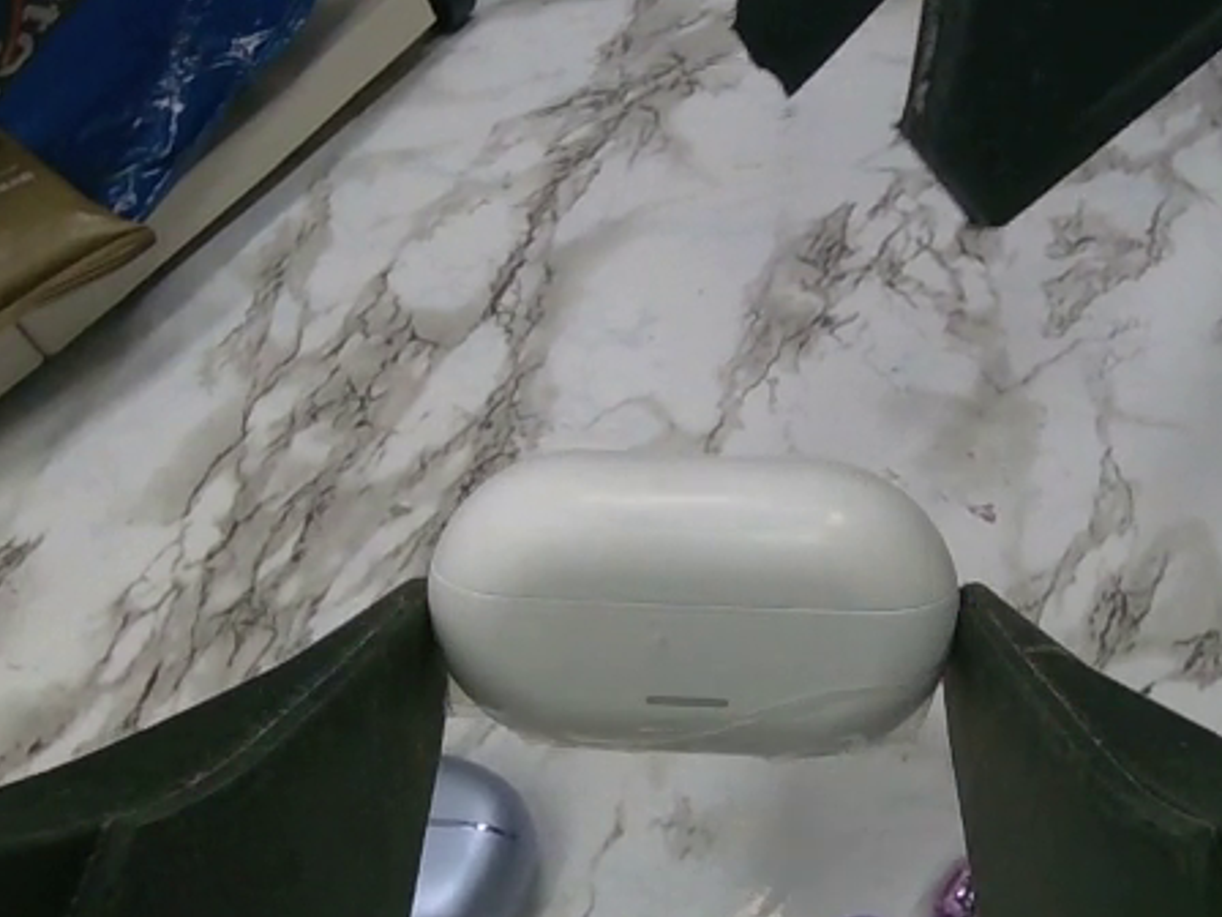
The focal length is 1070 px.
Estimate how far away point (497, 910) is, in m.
0.243
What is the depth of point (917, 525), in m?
0.132
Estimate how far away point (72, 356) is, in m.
0.393
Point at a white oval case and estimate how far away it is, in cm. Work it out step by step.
Pixel: (691, 604)
Edge pixels: (428, 593), (957, 615)
Span in the image = sqrt((957 - 428)^2 + (615 - 593)^2) = 529 px
Actual span ≈ 6.4 cm
Distance = focal length * actual span / span in the image = 1070 * 6.4 / 529 = 12.9 cm
